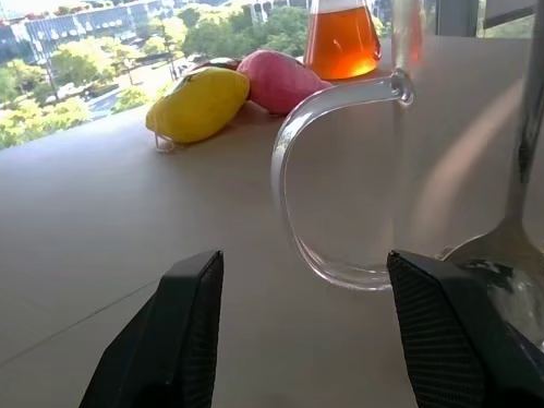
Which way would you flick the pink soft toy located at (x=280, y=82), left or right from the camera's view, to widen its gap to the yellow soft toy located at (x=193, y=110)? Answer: Right
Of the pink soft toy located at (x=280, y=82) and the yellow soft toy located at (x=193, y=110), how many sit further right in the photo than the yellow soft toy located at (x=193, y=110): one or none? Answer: One
